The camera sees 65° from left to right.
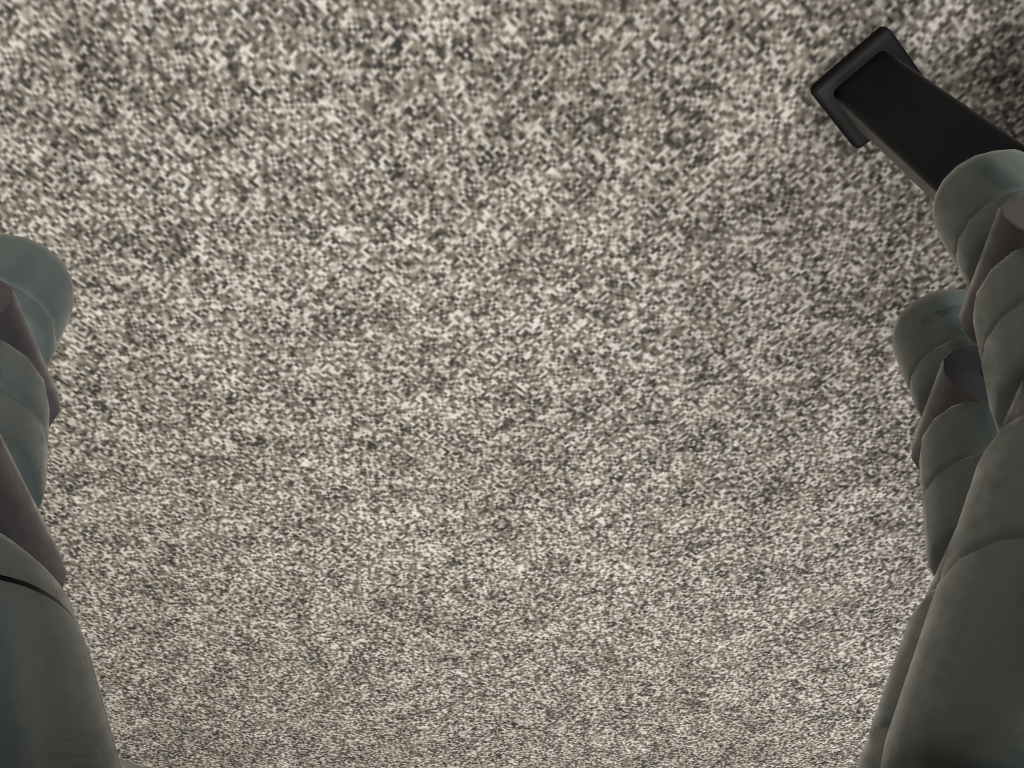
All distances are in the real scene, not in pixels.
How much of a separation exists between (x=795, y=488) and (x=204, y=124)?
4.370 feet

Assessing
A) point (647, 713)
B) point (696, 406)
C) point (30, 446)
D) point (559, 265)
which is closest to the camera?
point (30, 446)

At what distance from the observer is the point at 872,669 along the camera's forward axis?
6.882 feet

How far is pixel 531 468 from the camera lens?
1680 millimetres

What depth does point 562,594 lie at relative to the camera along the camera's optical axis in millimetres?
1918

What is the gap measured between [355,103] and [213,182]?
27.6 centimetres

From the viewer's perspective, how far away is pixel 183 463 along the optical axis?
1669 millimetres

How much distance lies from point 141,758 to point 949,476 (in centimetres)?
273.3

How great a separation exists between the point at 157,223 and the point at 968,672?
1473mm

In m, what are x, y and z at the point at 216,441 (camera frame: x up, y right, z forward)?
(-0.117, -0.599, 1.635)

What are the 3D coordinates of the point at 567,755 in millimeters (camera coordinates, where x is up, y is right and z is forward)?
(-1078, 161, 2340)

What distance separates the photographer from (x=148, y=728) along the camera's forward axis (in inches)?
88.60

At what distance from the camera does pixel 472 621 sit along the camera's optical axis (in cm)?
197.7

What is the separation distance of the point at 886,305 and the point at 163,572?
1643mm

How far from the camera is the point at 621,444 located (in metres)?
1.642

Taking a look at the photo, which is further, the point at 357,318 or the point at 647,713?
the point at 647,713

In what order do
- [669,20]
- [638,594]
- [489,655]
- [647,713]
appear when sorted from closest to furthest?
1. [669,20]
2. [638,594]
3. [489,655]
4. [647,713]

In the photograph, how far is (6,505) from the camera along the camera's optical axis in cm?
8.0

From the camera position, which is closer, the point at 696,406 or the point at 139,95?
the point at 139,95

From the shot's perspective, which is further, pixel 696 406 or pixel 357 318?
pixel 696 406

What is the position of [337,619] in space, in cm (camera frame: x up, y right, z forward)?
(-57.5, -42.6, 197.1)

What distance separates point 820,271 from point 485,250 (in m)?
0.586

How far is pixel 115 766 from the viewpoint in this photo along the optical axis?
62 mm
